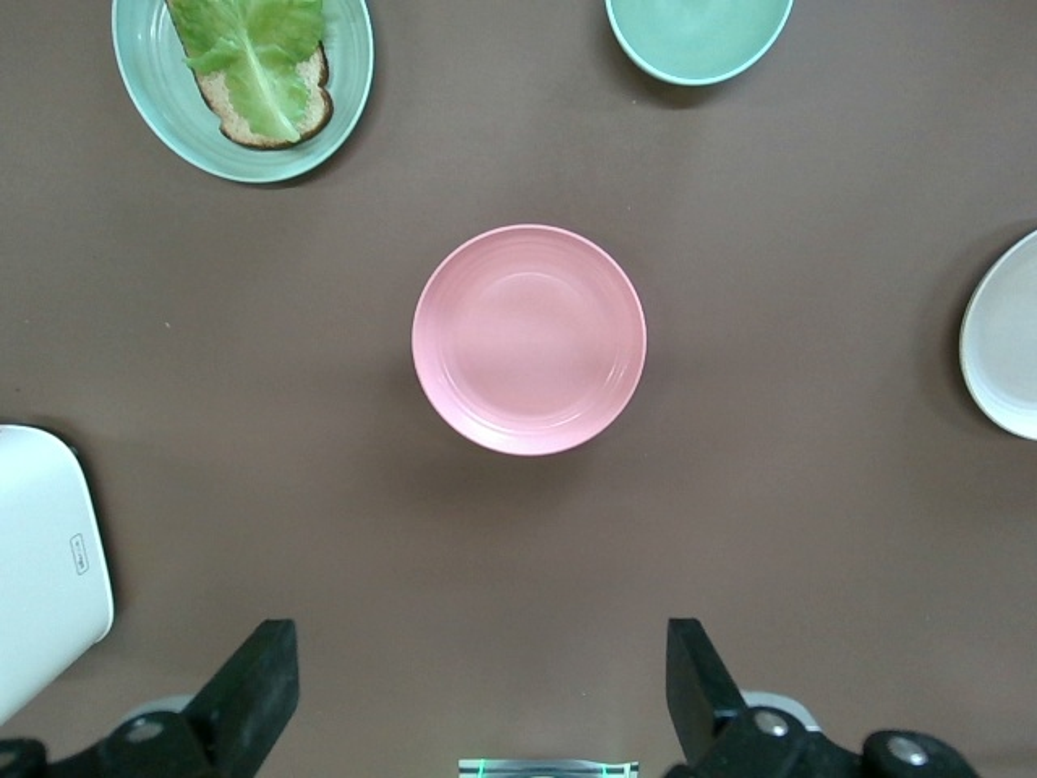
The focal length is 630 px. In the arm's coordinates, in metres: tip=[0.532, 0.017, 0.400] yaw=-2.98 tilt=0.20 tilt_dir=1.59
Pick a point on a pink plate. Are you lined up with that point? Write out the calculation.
Pink plate: pixel (527, 344)
Spot straight below the gripper: (524, 336)
Offset right in the picture ≈ 0.003 m
Offset up in the picture ≈ -0.008 m
Picture right, in the arm's axes = (cos(yaw), sin(yaw)) = (cos(-2.98), sin(-2.98)) = (-0.987, -0.161)
Picture up, in the arm's axes = (-sin(yaw), cos(yaw)) = (0.161, -0.987)
Move = offset right × picture right + offset up × picture up = 0.003 × (-0.987, -0.161) + (-0.008) × (0.161, -0.987) = (-0.004, 0.007) m
New position = tip + move = (0.532, 0.017) + (-0.004, 0.007) = (0.528, 0.024) m
Length of the move = √((-0.004)² + 0.007²) = 0.008 m
Lined up (within 0.02 m)? 0.008 < 0.02, so yes
